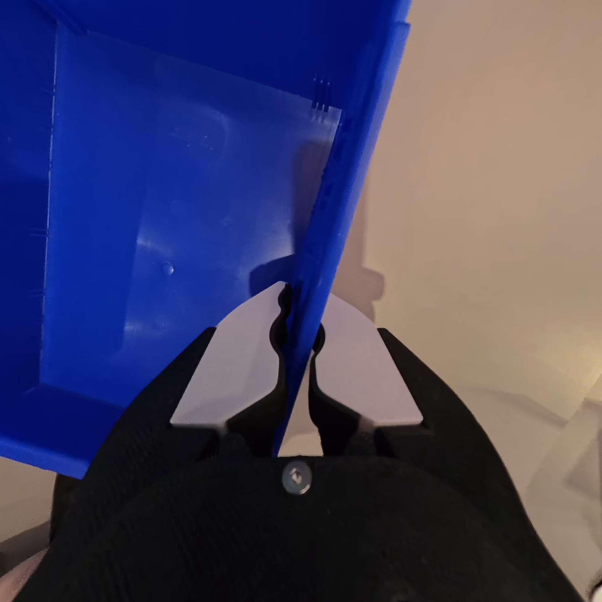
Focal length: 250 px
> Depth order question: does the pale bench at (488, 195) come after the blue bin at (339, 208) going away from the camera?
yes
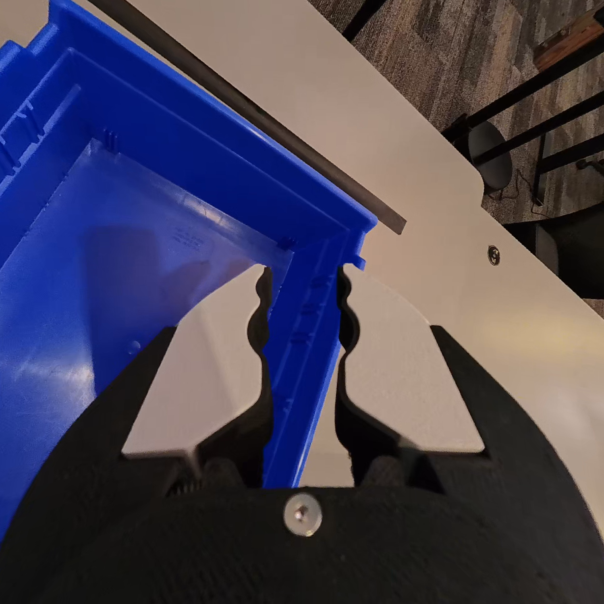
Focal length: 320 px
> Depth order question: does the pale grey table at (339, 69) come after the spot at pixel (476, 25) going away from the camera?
no
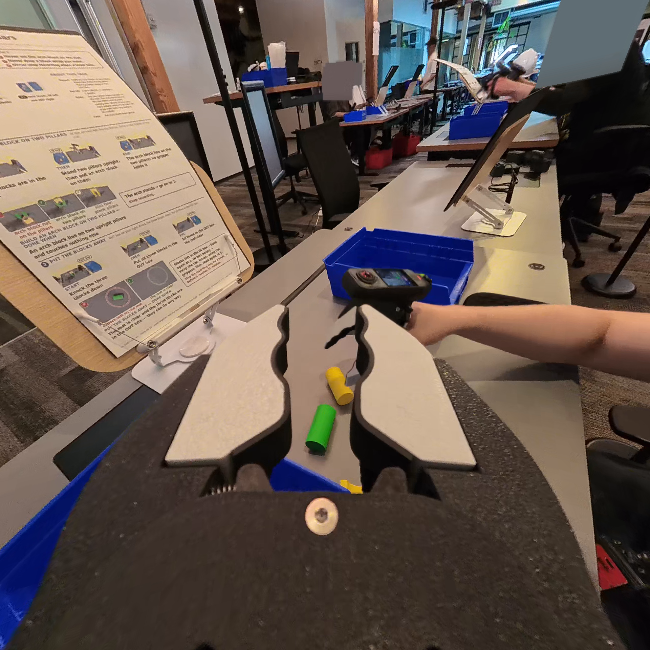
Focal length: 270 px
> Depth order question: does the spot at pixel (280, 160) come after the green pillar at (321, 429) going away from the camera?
yes
